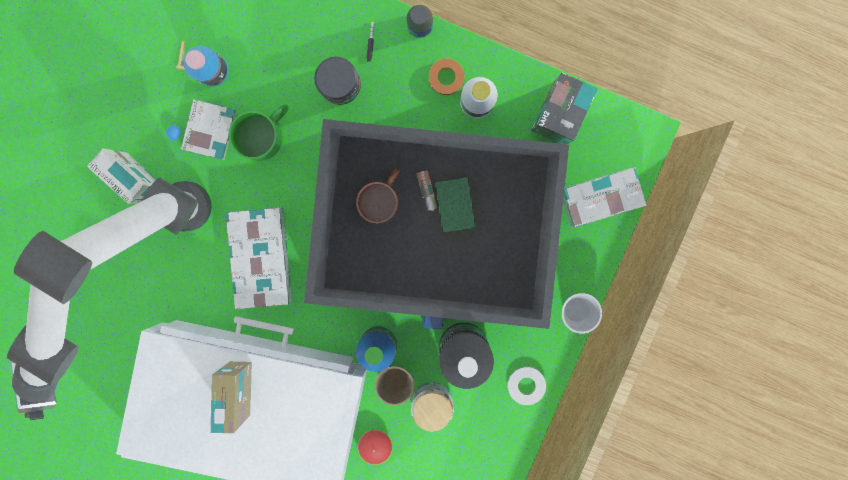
The distance between the lens and the bottle at (205, 66) is 2.2 meters.
The distance between the camera and the mug at (378, 200) comes out to 2.3 meters.
The depth of point (14, 237) is 2.4 meters.
The range offset of the can at (337, 80) beyond point (15, 353) is 0.4 meters.
The distance between the lens and the sponge at (455, 204) is 2.3 meters.
In camera coordinates, point (223, 158) has a depth of 2.3 meters.
Point (578, 245) sits 2.3 meters from the camera.
